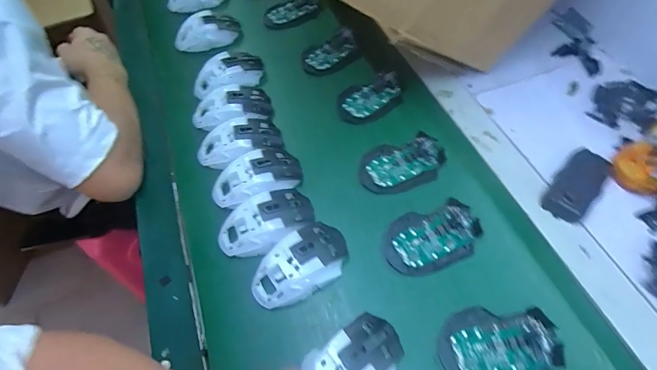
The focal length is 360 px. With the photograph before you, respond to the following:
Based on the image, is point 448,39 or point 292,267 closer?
point 292,267

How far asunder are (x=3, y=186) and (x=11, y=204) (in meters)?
0.054

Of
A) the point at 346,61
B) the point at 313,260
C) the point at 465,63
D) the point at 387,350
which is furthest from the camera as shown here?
the point at 346,61

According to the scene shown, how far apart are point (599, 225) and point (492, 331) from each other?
19.4 centimetres

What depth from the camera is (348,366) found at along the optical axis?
0.338m

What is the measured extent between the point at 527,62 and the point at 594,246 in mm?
305

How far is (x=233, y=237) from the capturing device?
0.428 meters

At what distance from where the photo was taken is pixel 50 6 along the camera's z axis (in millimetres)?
789

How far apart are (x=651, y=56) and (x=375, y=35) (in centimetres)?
43.6

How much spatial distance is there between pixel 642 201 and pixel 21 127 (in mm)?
706

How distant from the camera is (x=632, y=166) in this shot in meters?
0.431

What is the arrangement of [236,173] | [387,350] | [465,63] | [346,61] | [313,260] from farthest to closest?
[346,61]
[465,63]
[236,173]
[313,260]
[387,350]

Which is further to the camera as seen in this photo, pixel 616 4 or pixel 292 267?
pixel 616 4

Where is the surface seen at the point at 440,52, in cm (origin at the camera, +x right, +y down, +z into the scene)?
(15.7, -18.6, 50.4)

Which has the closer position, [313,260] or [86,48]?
[313,260]

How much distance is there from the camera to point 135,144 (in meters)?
0.470

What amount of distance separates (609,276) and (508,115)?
25.4 cm

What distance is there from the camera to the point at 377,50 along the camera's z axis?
63.8 cm

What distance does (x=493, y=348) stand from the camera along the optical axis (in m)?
0.362

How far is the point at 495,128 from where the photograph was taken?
517 mm

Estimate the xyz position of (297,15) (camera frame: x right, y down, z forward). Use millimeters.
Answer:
(-59, -321, 683)

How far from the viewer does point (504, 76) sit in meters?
0.562

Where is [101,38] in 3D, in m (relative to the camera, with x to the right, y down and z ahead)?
(-0.378, -0.244, 0.599)
